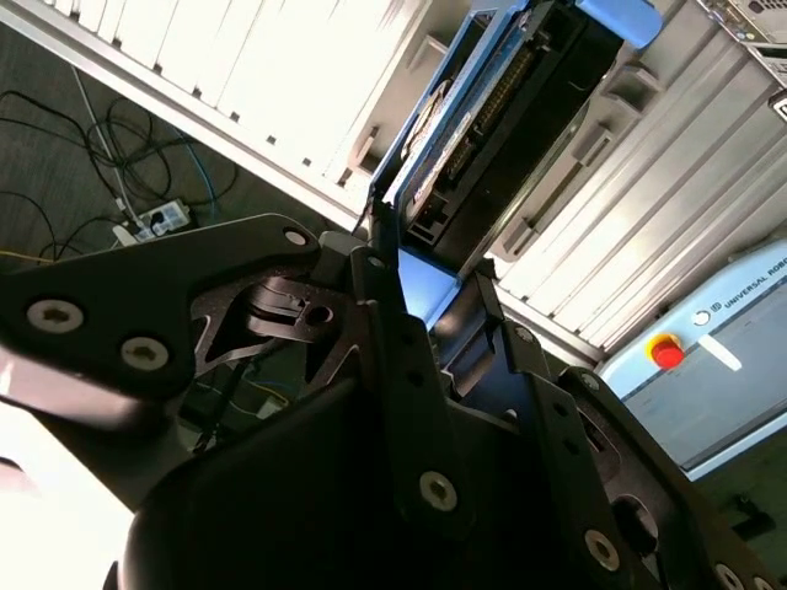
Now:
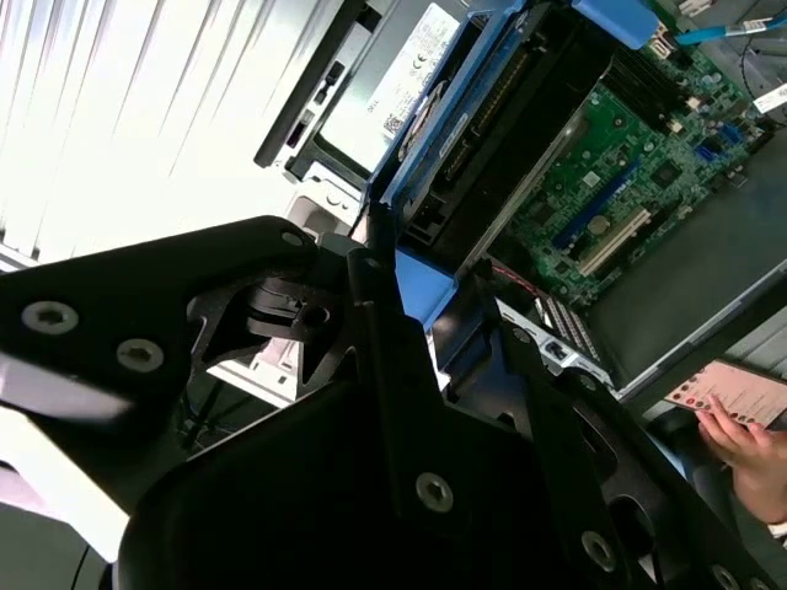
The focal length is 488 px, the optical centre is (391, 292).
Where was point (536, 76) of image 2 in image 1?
moved
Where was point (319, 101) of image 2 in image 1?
out of view
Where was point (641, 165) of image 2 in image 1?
out of view
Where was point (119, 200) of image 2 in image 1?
out of view
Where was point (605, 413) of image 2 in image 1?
on the gripper
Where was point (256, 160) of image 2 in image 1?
out of view
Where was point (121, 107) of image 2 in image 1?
out of view
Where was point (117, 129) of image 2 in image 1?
out of view
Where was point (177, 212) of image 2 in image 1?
out of view
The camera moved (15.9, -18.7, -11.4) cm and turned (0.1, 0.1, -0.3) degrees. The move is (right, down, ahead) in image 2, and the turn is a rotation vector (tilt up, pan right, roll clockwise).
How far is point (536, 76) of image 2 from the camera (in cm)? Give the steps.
Same point in image 1: it moved, so can't triangulate
Depth ≈ 13.0 cm
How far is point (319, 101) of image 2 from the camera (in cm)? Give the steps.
Same point in image 1: out of view, so can't triangulate
Depth ≈ 29.6 cm
